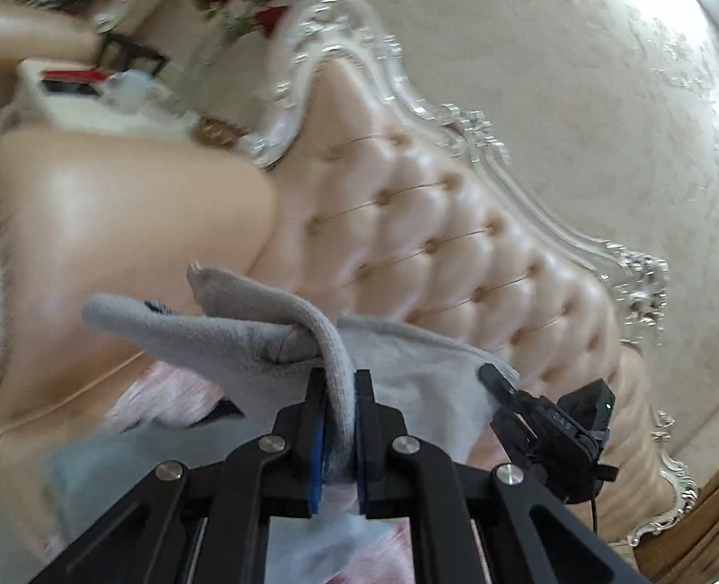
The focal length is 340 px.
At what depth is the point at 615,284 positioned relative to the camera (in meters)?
0.748

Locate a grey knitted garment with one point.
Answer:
(227,337)

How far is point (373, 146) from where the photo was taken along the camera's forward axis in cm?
60.7

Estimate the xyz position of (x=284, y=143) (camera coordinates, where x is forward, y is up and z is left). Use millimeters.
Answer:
(597, 289, 142)

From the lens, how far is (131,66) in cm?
74.6

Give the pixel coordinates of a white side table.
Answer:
[64,98]

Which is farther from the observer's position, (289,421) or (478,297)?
(478,297)

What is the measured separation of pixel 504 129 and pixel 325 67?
492 millimetres

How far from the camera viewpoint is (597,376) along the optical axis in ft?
2.119

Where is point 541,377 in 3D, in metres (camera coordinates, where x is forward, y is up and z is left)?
(0.646, -0.183, -0.402)

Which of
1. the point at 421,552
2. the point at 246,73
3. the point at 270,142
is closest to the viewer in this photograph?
the point at 421,552

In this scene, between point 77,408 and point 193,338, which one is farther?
point 77,408

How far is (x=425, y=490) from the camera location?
63 millimetres

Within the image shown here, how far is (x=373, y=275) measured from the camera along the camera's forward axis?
2.102 ft

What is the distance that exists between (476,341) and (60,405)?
0.695 m

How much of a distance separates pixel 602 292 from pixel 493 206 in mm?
389

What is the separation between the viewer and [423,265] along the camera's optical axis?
0.634 m

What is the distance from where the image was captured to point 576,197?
2.525 feet

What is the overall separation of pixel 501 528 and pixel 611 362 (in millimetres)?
860
